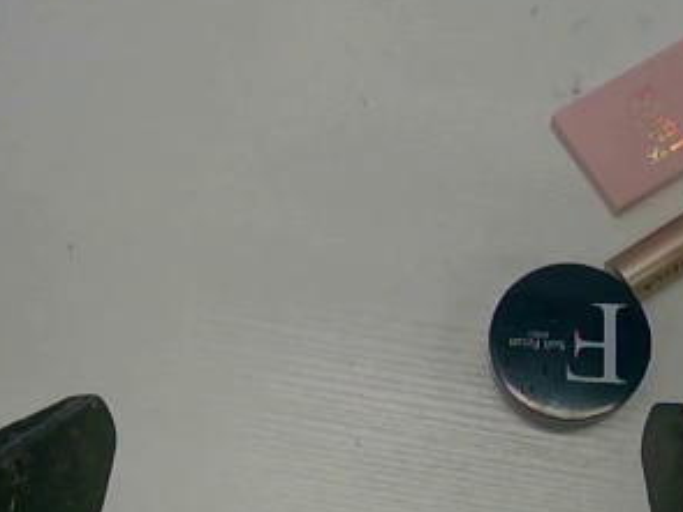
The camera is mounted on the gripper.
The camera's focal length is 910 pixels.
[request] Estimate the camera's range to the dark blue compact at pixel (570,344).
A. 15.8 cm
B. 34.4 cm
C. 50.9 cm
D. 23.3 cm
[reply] B
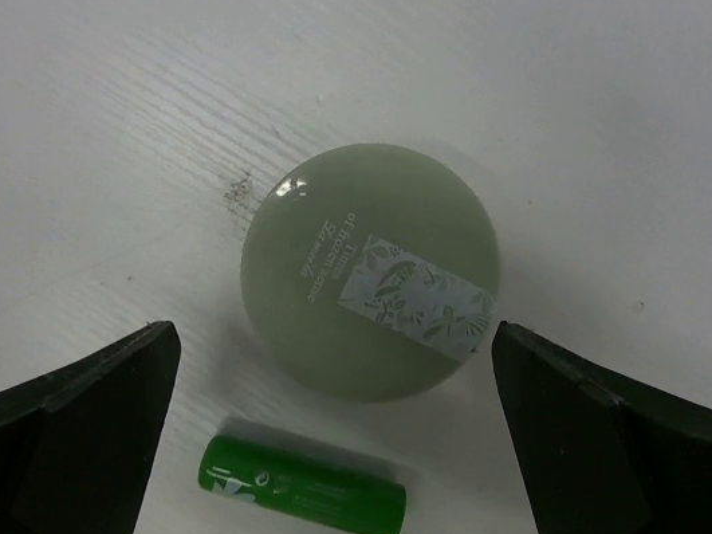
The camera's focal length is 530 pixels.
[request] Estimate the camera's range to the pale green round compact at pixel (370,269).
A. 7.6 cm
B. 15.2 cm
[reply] B
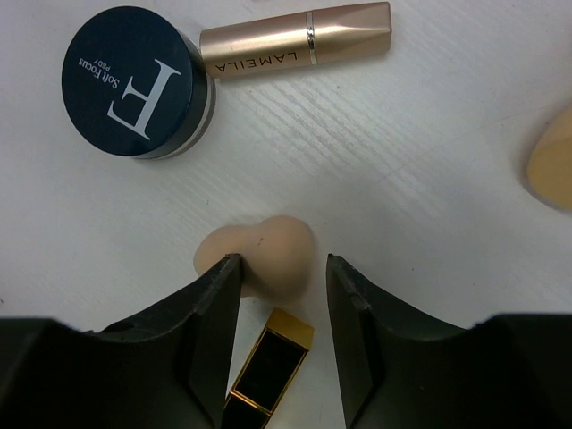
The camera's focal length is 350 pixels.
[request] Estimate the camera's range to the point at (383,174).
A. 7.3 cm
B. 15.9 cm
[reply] B
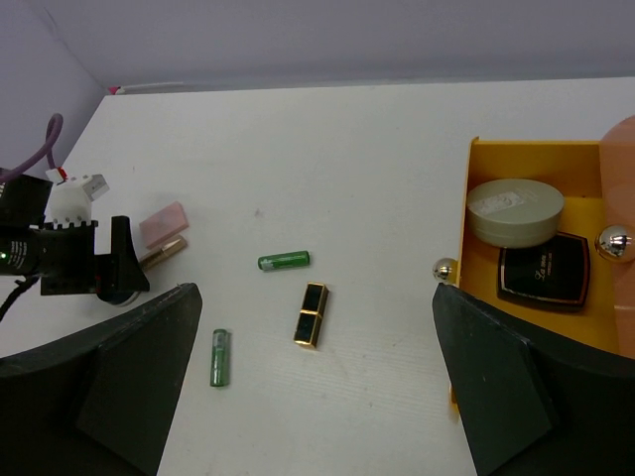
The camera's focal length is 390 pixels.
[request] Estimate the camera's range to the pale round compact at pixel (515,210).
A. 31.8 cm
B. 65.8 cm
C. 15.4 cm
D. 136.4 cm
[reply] A
